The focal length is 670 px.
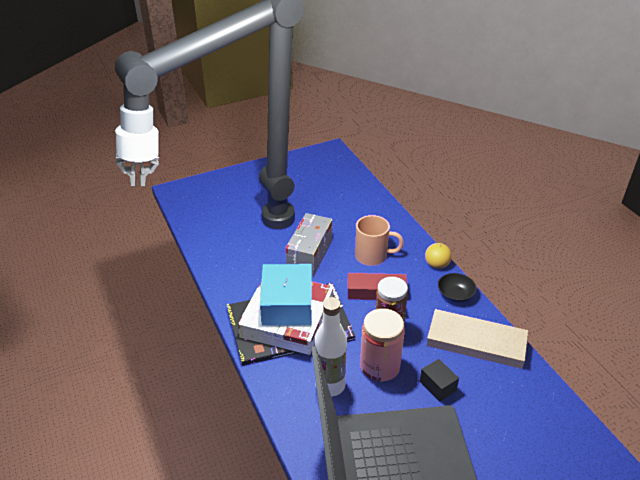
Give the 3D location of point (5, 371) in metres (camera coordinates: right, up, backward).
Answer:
(-1.112, -0.465, -2.364)

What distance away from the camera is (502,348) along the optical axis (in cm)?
137.0

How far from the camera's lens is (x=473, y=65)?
3631 mm

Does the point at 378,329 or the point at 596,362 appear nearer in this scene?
the point at 378,329

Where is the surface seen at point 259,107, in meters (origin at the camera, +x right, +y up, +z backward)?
(-0.342, 0.748, -3.777)

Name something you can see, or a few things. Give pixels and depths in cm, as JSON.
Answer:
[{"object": "block", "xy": [439, 379], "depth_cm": 129.1}, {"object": "jar", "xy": [382, 345], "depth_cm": 126.2}]

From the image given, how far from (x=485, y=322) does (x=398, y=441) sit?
1.145ft

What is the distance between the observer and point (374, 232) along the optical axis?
1626 millimetres

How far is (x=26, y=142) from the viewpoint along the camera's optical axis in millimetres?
3502

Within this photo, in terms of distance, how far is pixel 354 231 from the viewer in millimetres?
1695

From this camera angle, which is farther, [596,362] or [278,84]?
[596,362]

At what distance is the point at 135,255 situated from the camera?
2829 mm

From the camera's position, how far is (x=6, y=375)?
2.351 meters

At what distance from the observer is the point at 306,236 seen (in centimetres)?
156.7

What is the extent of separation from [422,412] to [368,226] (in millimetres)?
505

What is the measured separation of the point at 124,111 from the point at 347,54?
283.3 centimetres

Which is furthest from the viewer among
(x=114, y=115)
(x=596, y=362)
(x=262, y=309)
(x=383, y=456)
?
(x=114, y=115)

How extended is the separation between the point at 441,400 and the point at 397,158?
87.00 inches
